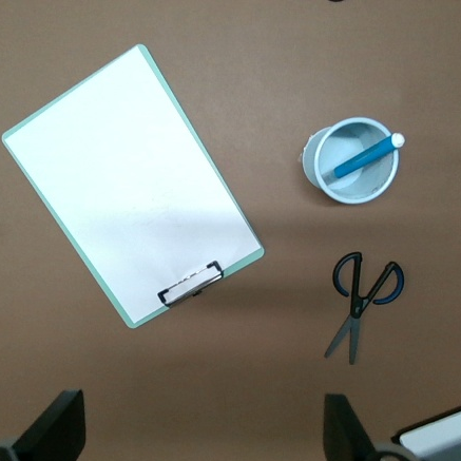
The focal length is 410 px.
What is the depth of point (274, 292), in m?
0.568
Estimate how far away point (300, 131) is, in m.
0.520
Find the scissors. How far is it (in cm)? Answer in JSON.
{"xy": [360, 303], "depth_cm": 56.5}
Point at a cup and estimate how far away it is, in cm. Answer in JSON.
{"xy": [376, 173], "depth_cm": 47.4}
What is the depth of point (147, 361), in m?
0.593
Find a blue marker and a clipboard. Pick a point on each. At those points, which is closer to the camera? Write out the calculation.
Blue marker: at (395, 141), depth ≈ 41.1 cm
Clipboard: at (113, 157), depth ≈ 52.9 cm
Depths: 41.1 < 52.9
Closer to the camera: blue marker
